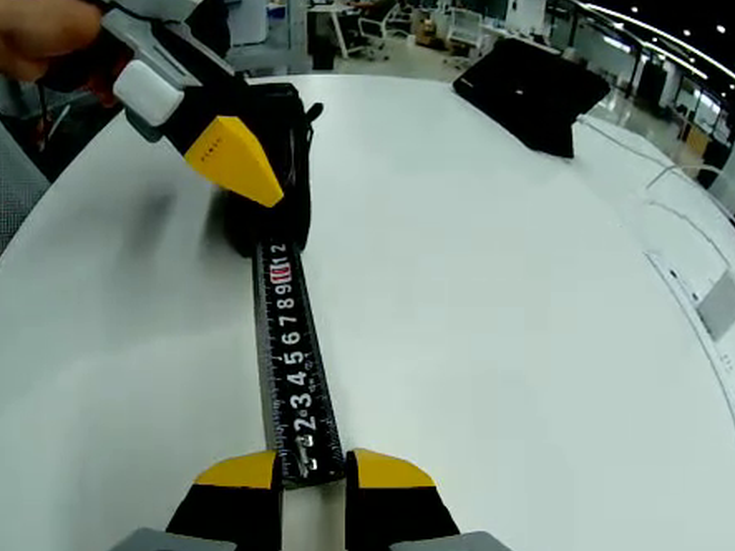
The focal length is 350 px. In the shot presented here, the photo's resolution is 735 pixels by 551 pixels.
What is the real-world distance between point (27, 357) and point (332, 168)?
0.263m

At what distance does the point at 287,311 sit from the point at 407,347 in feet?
0.198

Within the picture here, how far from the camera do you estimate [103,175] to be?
0.846 ft

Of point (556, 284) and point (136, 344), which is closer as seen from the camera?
point (136, 344)

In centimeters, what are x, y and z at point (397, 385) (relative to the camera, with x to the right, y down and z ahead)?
(1.4, 5.0, 15.3)

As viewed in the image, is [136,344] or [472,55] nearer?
[136,344]

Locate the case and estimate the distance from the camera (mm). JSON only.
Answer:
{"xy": [274, 163], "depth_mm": 169}

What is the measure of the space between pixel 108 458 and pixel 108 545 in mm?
40

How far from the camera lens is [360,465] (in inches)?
3.59

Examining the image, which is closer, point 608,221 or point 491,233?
point 491,233

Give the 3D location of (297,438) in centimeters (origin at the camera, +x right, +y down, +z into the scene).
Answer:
(-2.2, 5.6, 10.9)

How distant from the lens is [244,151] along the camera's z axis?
14.6 cm

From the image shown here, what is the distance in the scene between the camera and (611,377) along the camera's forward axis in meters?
0.168

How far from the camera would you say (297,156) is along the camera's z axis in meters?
0.172

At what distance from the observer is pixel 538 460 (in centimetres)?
13.2

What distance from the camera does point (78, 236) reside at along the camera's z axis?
0.644 ft

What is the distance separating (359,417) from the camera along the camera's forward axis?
0.140 m

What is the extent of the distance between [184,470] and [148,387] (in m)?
0.045
